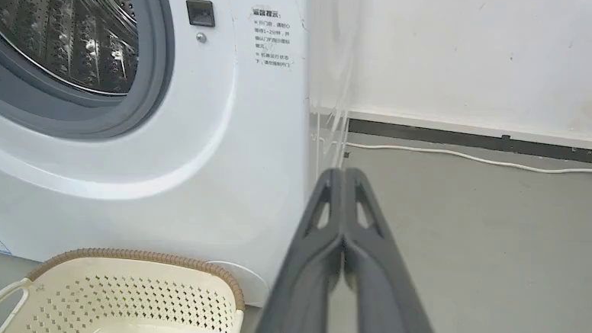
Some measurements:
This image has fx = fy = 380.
Depth comparison of the spot at pixel (395, 5) and the spot at pixel (102, 275): the farther is the spot at pixel (395, 5).
Straight-line distance, the spot at pixel (541, 235) to the spot at pixel (98, 135): 0.798 metres.
The scene depth at the spot at pixel (355, 11) is 0.690 metres.
Judging by eye, the spot at pixel (541, 235) is 0.716 metres from the camera.
